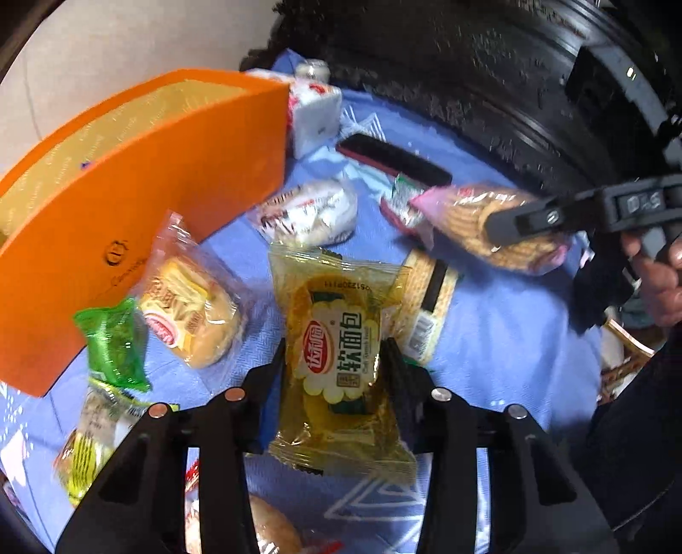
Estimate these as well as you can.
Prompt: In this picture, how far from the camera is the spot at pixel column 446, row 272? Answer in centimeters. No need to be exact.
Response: 21 centimeters

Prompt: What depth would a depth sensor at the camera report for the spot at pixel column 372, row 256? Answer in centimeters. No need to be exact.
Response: 23 centimeters

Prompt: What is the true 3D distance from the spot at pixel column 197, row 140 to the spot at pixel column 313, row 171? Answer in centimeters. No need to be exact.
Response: 16 centimeters

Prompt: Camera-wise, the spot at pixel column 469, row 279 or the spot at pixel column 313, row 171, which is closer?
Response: The spot at pixel column 469, row 279

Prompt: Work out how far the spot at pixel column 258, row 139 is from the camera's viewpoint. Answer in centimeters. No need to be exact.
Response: 19 centimeters

